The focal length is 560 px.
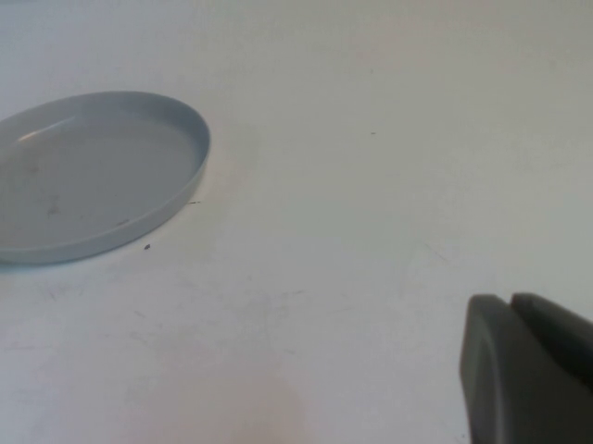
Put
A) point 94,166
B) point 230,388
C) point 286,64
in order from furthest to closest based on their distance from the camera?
point 286,64, point 94,166, point 230,388

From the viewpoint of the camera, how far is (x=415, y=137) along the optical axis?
0.431m

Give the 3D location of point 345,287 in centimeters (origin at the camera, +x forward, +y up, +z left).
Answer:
(31.6, -3.0, -2.8)

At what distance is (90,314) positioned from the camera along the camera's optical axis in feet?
1.029

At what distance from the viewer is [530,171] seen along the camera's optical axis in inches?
15.29

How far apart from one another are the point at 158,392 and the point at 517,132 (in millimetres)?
319

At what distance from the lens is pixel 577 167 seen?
0.387m

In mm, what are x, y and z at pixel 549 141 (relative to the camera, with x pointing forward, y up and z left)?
(414, 67, -186)

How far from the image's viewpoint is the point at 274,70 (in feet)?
1.778

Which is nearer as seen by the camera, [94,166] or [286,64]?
[94,166]

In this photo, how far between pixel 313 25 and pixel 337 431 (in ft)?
1.625

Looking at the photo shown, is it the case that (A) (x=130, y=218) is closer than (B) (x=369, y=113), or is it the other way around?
(A) (x=130, y=218)

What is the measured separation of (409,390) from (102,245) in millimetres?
200

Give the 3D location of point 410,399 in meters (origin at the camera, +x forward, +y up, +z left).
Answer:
(0.259, -0.076, -0.053)

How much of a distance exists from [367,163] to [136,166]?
0.561 feet

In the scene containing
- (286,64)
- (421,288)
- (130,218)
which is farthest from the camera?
(286,64)

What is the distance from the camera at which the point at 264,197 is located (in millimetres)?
385

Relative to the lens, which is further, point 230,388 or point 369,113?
point 369,113

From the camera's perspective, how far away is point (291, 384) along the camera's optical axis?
0.270m

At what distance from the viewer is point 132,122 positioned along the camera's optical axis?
0.470m

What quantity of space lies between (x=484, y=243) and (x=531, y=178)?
0.259 feet

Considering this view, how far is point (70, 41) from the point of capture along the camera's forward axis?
0.639 metres

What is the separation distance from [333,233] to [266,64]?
270mm
